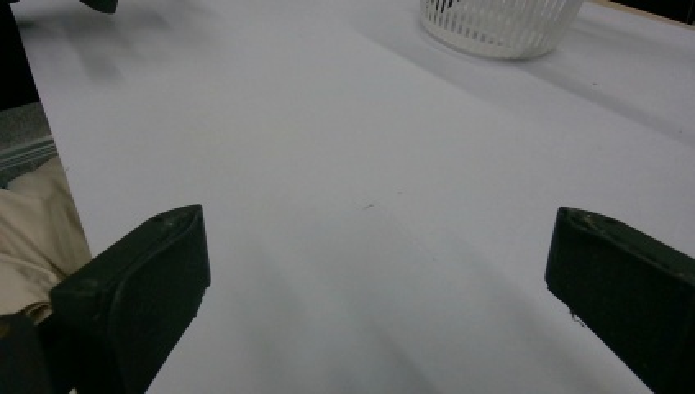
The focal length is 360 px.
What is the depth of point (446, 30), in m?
0.293
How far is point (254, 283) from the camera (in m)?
0.149
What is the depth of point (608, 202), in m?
0.183
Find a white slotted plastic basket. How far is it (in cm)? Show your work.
Pixel: (505, 28)
Edges: (428, 29), (566, 29)
Size in the image = 566 - 428 = 138 px
Actual size ≈ 10.6 cm
Depth = focal length × actual size / size in the image = 360 × 10.6 / 138 = 27.7 cm
